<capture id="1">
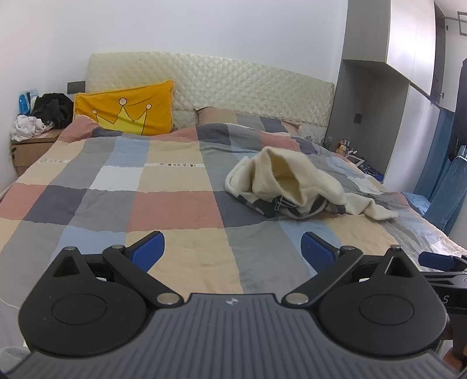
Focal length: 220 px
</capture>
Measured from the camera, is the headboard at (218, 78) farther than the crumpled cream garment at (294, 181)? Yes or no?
yes
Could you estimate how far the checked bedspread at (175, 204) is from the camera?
58.2 centimeters
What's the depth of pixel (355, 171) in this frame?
112.9 centimeters
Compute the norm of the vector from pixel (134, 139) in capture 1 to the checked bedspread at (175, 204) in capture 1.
59.4 centimeters
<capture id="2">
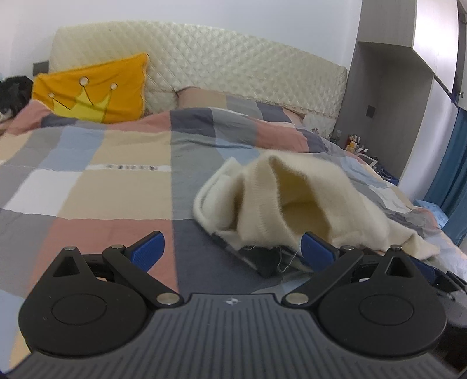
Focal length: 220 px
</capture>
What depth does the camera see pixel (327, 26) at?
105.9 centimeters
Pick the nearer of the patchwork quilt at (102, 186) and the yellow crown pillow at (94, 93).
the patchwork quilt
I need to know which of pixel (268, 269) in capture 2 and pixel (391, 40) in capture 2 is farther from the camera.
pixel (391, 40) in capture 2
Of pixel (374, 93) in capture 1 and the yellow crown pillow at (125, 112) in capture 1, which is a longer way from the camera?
pixel (374, 93) in capture 1
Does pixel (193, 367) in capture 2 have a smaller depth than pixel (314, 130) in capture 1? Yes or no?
yes
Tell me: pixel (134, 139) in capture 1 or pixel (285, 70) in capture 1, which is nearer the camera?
pixel (134, 139) in capture 1
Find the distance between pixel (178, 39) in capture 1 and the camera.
123.0 centimeters
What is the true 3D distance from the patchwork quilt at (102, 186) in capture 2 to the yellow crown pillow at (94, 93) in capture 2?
67.6 centimeters
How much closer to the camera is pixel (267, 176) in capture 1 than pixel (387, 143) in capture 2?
75.4 centimeters
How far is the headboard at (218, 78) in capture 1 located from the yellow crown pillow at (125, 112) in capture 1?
63.5 centimeters
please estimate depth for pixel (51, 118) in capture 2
63.5 centimeters
